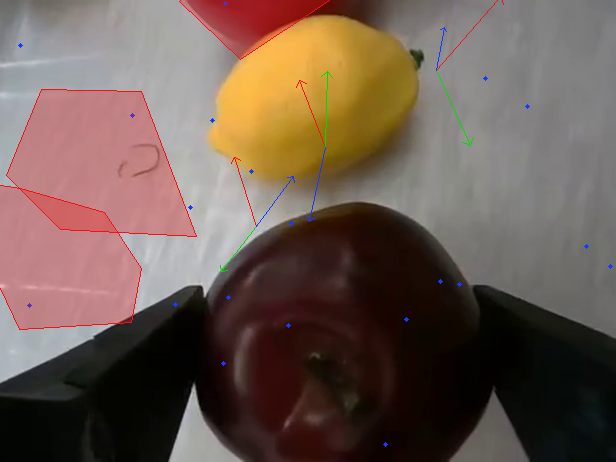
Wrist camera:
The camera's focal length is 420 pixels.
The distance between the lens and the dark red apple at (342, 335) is 8 cm.
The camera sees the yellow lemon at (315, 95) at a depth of 12 cm.
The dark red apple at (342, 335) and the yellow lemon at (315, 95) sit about 7 cm from each other.
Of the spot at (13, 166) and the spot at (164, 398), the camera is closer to the spot at (164, 398).
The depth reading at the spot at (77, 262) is 18 cm.
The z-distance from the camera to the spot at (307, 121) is 12 cm.
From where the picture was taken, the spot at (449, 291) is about 9 cm away.
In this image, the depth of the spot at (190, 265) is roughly 17 cm.
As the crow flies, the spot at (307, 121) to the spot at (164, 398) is 8 cm.
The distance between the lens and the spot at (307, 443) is 8 cm.
